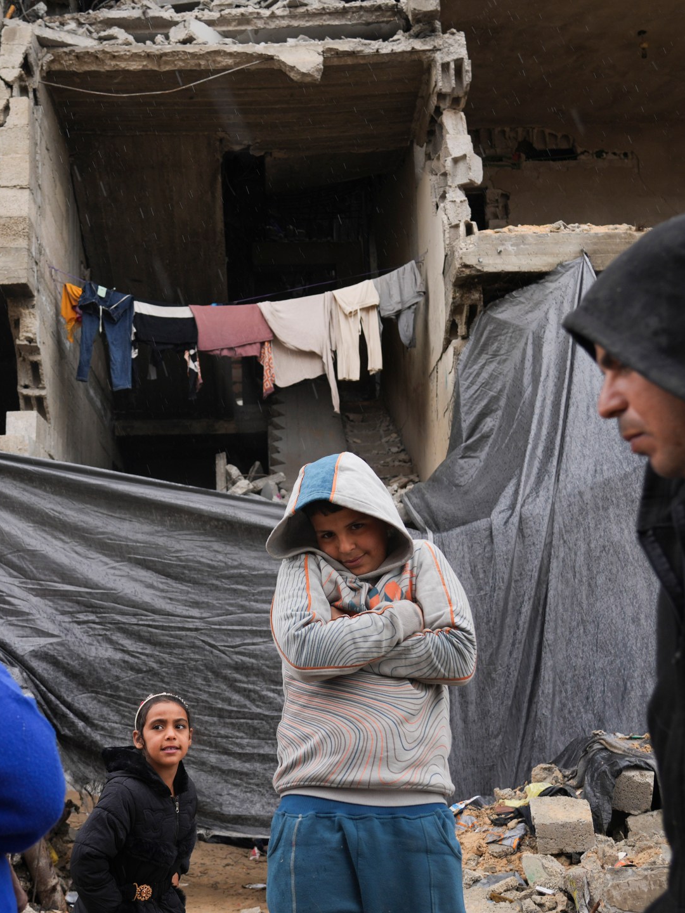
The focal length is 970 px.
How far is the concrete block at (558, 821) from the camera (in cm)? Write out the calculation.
Opposite edges: (533, 824), (593, 824)
Physical size ≈ 26.8 cm
Size in pixels = 593 - 533 = 60 px
Depth = focal length × physical size / size in pixels = 970 × 26.8 / 60 = 433.3 cm
